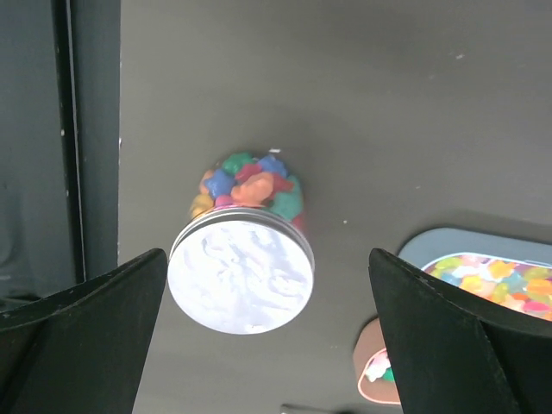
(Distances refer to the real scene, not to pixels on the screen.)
The spot at <529, 243> from the spot at <261, 165>, distance?

25 centimetres.

Let me know whether the spot at <234, 324> is farther from the camera than 33 centimetres.

Nope.

What depth would a depth sensor at the camera report for the spot at <473, 272>?

31 centimetres.

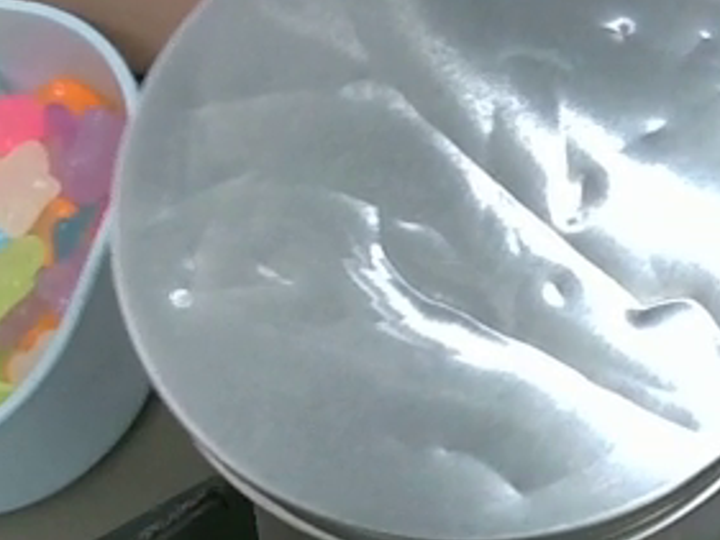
The spot at <139, 116> from the spot at <206, 354>, distance?

3 centimetres.

Let me know whether the spot at <206, 354> is farther from the camera than 5 centimetres.

Yep.

What depth would a depth sensor at the camera report for the spot at <42, 262>?

22 centimetres.

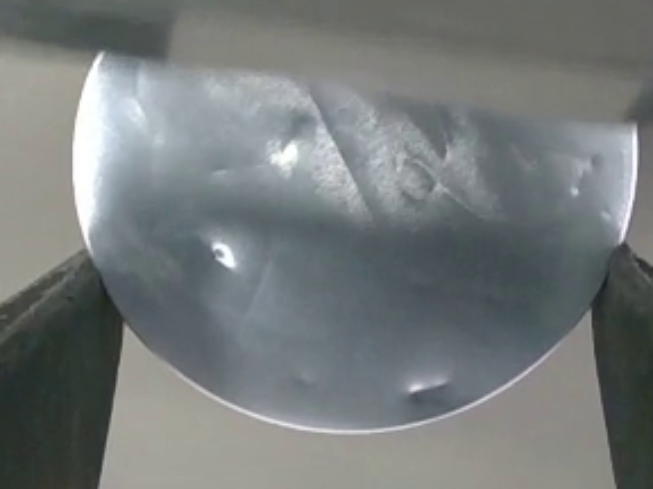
The spot at <26, 397> from the spot at <30, 245>, distance?

14 centimetres.

Let me know whether the spot at <30, 245> is farther from the camera than 10 centimetres.

Yep.

What depth would a depth sensor at the camera report for the spot at <649, 193>?

24 centimetres.

